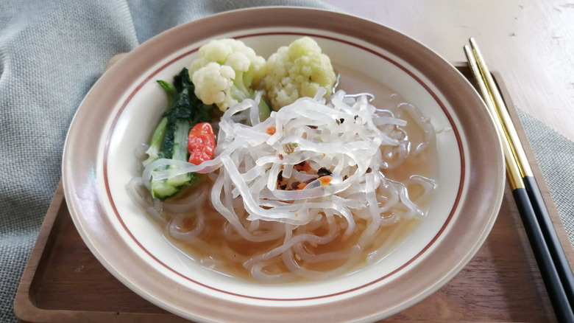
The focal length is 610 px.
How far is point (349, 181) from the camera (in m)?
0.29
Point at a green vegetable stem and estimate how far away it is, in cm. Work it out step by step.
Location: (176, 133)
Edge pixels: (163, 199), (188, 71)
Apparent size = √((188 − 163)² + (199 − 71)²) = 130 px
Real size ≈ 7.1 cm
Distance = focal length × real size ÷ apparent size = 610 × 7.1 ÷ 130 = 33.3 cm
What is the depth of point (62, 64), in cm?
37.7
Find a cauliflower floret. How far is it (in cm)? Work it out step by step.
Location: (227, 73)
Edge pixels: (190, 77), (264, 68)
Apparent size = √((264 − 190)² + (77 − 68)²) = 75 px
Real size ≈ 4.1 cm
Distance = focal length × real size ÷ apparent size = 610 × 4.1 ÷ 75 = 33.3 cm
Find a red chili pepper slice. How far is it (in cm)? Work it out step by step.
Location: (201, 143)
Edge pixels: (198, 164), (204, 122)
Apparent size = √((204 − 198)² + (164 − 122)²) = 42 px
Real size ≈ 2.2 cm
Distance = focal length × real size ÷ apparent size = 610 × 2.2 ÷ 42 = 32.0 cm
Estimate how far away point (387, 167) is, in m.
0.33
